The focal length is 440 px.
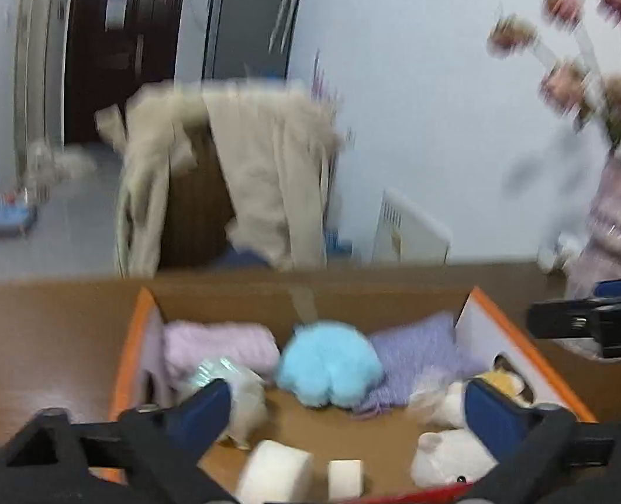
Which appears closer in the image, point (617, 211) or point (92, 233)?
point (617, 211)

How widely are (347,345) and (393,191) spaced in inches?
47.30

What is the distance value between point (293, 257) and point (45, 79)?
3525 mm

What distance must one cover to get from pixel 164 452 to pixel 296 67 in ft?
9.109

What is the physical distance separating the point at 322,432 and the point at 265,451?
10.0 centimetres

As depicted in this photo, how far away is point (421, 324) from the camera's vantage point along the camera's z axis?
42.1 cm

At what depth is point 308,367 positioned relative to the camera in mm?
355

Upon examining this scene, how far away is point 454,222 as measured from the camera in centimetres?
117.4

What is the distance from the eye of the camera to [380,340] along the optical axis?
1.327 ft

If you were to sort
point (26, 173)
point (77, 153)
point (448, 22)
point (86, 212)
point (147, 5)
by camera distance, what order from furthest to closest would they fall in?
point (147, 5), point (77, 153), point (26, 173), point (86, 212), point (448, 22)

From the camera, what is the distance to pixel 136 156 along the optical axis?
92.0cm

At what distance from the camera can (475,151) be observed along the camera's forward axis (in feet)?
3.523

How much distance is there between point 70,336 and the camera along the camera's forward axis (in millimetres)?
396

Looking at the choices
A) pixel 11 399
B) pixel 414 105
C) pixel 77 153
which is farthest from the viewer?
pixel 77 153

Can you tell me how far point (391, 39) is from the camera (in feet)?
4.832

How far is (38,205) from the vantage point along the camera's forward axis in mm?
2632

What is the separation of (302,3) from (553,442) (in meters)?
2.880

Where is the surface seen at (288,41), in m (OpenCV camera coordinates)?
(-0.169, -1.407, 2.674)

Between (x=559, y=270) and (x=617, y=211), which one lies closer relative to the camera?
(x=617, y=211)

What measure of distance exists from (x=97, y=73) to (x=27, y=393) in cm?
440.8

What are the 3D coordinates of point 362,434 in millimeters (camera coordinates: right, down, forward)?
(40, 147, 329)

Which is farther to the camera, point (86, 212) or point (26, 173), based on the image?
point (26, 173)

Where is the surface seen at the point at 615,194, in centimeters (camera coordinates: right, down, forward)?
(46.5, -9.6, 55.0)
